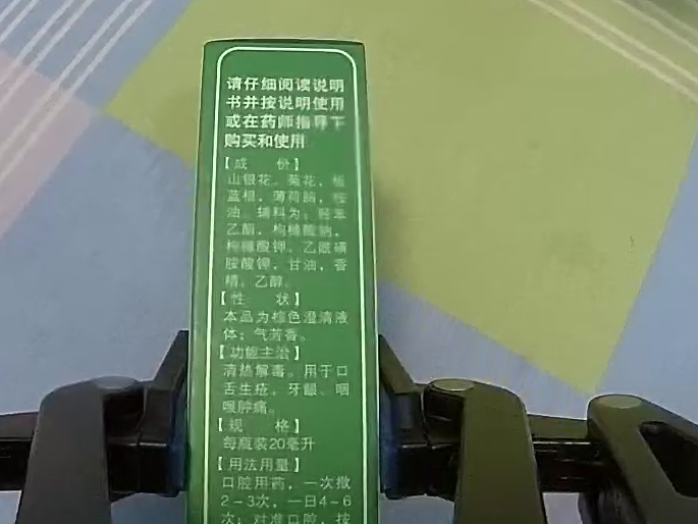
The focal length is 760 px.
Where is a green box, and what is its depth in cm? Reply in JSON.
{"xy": [285, 278], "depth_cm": 11.1}
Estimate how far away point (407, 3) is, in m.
0.215
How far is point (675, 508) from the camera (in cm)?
6.2
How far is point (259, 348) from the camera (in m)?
0.107
